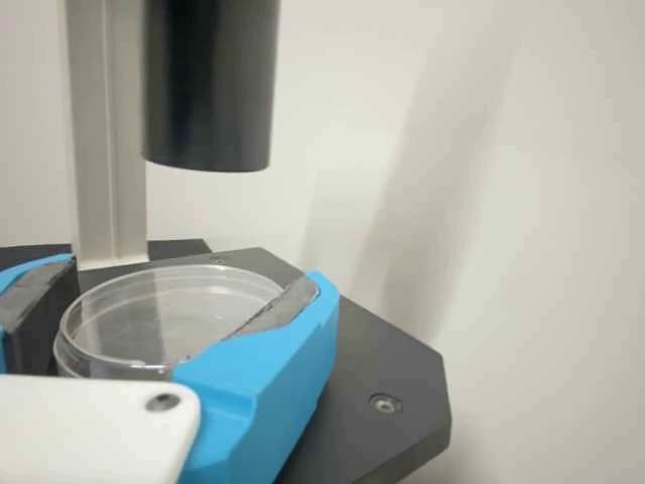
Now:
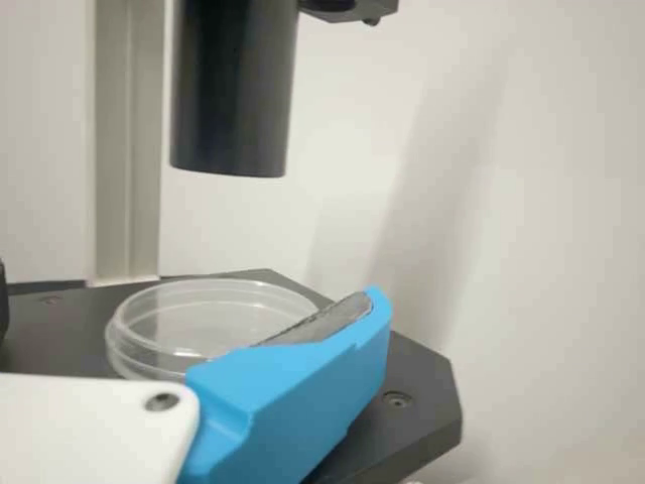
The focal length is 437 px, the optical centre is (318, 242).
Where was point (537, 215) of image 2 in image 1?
[538, 200]
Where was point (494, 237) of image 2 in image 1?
[492, 221]
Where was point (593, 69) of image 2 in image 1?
[604, 45]
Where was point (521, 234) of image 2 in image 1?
[521, 219]
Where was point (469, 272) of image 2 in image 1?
[465, 256]
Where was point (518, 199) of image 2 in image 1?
[519, 182]
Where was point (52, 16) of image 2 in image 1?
out of view
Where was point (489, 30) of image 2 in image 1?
out of view
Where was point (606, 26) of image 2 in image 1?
out of view
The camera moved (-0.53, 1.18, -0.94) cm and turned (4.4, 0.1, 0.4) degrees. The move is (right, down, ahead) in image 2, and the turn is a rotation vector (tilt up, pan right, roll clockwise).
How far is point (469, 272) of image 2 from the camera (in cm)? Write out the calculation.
In image 1: (465, 256)
Lens distortion: small
With the camera's turn undone = (465, 256) rotated by (-4.4, -0.1, -0.4) degrees = (465, 289)
Parallax in y = 289 - 272 = 17 px
Pixels from centre = 289 - 242 = 47 px
Depth = (focal length · move down - pixels from centre · move ahead) / parallax = (437 · 1.18 - 47 · (-0.94)) / 17 = (515.66 - (-44.18)) / 17 = 559.84 / 17 = 32.9 cm
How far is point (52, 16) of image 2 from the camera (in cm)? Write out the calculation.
In image 1: out of view, so can't triangulate
Depth ≈ 77.3 cm
